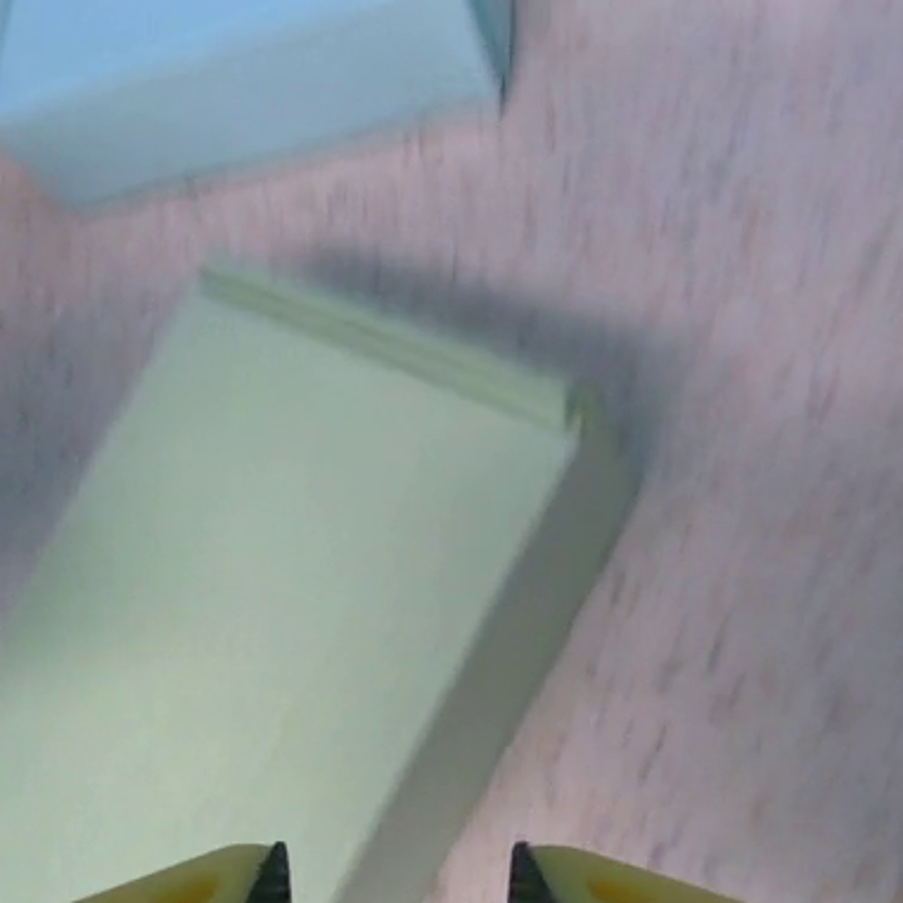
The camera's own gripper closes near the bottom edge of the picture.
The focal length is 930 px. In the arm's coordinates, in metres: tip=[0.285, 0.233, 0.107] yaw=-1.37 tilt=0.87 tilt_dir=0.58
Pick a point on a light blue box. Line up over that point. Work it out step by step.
Light blue box: pixel (131, 81)
Going straight down, the gripper lands at: (610, 877)
Gap right in the image ≈ -0.098 m
Gap up in the image ≈ 0.199 m
Image right, in the arm's axes = (cos(yaw), sin(yaw)) = (cos(-1.37), sin(-1.37)) = (0.199, -0.980)
Image up, in the arm's axes = (-sin(yaw), cos(yaw)) = (0.980, 0.199)
Move = gap right × image right + gap up × image up = -0.098 × (0.199, -0.980) + 0.199 × (0.980, 0.199) = (0.176, 0.136) m
New position = tip + move = (0.285, 0.233) + (0.176, 0.136) = (0.461, 0.369) m
Distance to move = √(0.176² + 0.136²) = 0.222 m
Lined up before the move (within 0.02 m)? 0.222 ≥ 0.02, so no
